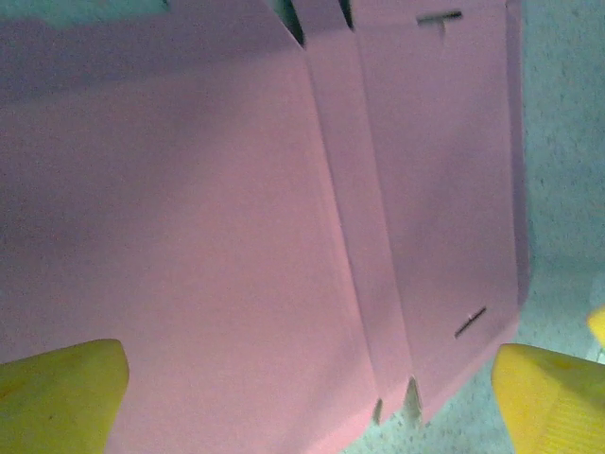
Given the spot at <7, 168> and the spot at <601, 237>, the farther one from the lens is the spot at <601, 237>.
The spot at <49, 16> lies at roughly 114 mm from the camera.
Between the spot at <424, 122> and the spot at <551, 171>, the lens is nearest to the spot at <424, 122>.
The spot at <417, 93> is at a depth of 204 mm.
